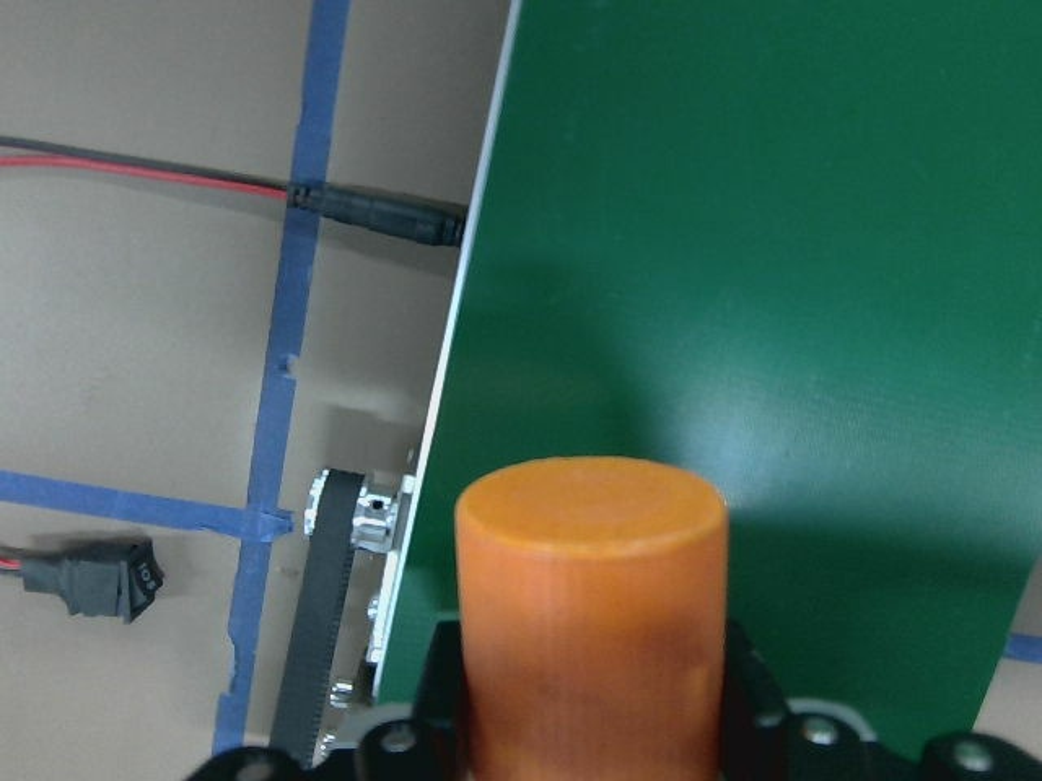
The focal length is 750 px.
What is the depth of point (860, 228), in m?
0.160
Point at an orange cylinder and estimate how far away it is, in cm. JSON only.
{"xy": [591, 560], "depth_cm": 11.7}
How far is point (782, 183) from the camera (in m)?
0.157
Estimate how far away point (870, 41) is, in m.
0.152
